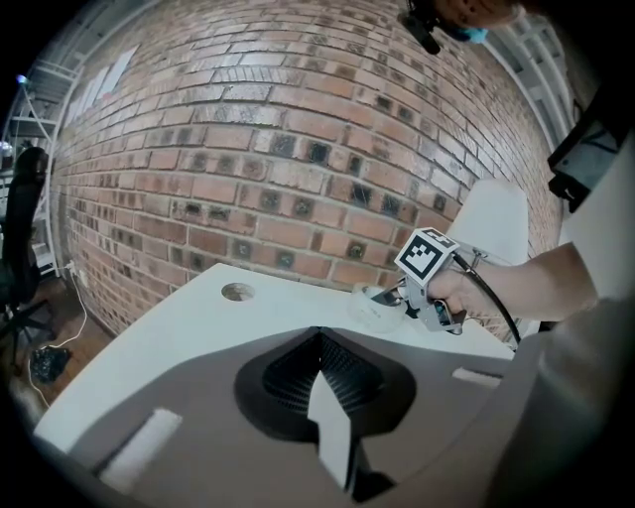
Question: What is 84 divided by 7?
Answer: 84 divided by 7 is 12.

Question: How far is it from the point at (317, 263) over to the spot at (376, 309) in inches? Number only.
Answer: 6.2

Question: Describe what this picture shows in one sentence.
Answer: A wide-angle view shows a person's hand holding a device with a black-and-white marker cube over a white table, with a brick wall behind it and a black gripper part in the foreground.

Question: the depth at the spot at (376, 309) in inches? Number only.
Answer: 9.2

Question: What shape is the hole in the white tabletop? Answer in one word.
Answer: Round

